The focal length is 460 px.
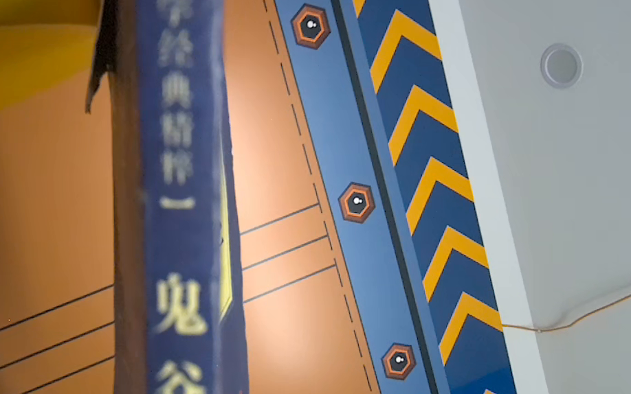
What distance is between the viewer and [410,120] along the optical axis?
0.606 m

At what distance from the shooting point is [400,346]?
627 mm

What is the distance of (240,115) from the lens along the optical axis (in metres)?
0.516

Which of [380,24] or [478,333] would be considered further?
[478,333]

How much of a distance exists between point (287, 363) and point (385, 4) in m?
0.410

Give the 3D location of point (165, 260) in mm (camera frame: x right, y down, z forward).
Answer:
(-17, 7, 50)

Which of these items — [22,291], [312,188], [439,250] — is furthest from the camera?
[439,250]

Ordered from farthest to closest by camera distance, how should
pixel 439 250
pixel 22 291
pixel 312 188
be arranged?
1. pixel 439 250
2. pixel 312 188
3. pixel 22 291

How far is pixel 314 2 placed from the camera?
54.3 centimetres

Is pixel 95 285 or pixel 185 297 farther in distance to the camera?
pixel 95 285

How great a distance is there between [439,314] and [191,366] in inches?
24.65

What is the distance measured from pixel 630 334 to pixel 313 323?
173.8 centimetres

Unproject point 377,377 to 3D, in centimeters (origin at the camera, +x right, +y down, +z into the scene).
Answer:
(6.7, 21.1, 61.7)

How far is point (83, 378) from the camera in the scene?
462 mm

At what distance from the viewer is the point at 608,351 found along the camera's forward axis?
2.041 meters

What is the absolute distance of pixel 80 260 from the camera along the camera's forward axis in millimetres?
452

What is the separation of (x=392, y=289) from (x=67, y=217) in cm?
39.8

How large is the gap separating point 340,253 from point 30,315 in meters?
0.363

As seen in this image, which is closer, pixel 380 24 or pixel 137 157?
pixel 137 157

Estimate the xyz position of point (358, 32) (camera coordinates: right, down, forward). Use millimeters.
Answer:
(40, -177, 568)

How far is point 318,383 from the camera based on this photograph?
58.5 centimetres

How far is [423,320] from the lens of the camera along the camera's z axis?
2.089ft

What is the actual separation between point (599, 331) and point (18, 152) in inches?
83.74
